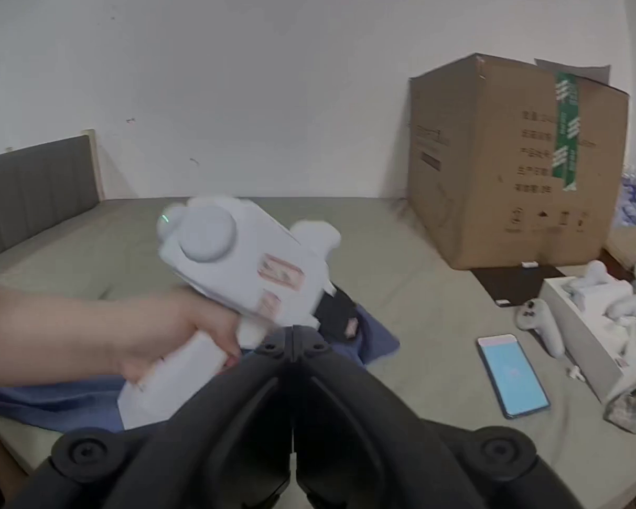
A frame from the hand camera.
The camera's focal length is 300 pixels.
**Is the spot at column 545, row 294 in excess of 0.2 meters from the lens? Reply YES or NO.**
YES

**Depth to the spot at column 467, row 318, please.**
The depth is 0.525 meters.

**Taking 0.5 meters as the threshold, is the spot at column 377, row 109 beyond it from the camera? Reply YES or NO.**
YES

**Work out how far the spot at column 195, row 276 is from the camera's viewpoint.**
0.183 meters.

**Work out whether the spot at column 271, row 210 or the spot at column 114, row 264 is the more distant one.**
The spot at column 271, row 210 lies farther out.

**From the viewpoint of this shot, is the spot at column 537, row 78 under 0.29 meters away? Reply YES or NO.**
NO

